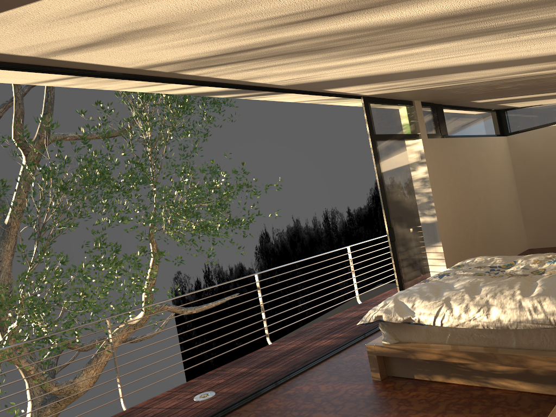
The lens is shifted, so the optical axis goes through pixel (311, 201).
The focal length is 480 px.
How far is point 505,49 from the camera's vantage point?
3.30 metres

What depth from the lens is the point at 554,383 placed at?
2.81 metres

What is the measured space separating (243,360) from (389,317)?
189 cm

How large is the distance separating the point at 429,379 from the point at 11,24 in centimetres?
321

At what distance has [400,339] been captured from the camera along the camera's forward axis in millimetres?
3507

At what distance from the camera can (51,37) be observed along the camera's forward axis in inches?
91.4

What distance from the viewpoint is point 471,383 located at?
317 cm

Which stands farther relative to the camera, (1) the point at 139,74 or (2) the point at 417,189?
(2) the point at 417,189

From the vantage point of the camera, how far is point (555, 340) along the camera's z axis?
2791mm

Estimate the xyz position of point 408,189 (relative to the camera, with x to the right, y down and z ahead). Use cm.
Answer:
(115, -14, 574)

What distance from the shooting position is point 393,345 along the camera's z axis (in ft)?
11.4

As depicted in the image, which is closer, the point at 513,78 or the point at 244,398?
the point at 244,398

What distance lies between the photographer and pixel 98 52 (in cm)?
268

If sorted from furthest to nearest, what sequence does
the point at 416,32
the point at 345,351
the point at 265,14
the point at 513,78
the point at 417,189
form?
the point at 417,189 → the point at 513,78 → the point at 345,351 → the point at 416,32 → the point at 265,14

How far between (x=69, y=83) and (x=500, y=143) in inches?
264

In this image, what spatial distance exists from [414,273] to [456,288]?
6.80 ft

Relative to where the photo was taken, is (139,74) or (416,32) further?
(139,74)

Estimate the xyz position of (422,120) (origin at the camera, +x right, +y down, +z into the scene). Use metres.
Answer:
(1.43, -1.04, 6.19)

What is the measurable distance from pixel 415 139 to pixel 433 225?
1.10 metres

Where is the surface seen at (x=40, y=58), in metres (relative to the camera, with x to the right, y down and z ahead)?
(-1.53, -0.81, 2.71)

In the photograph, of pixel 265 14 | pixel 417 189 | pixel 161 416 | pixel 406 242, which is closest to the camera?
pixel 265 14

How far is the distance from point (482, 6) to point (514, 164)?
656 centimetres

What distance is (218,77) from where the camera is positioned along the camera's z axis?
3.64 m
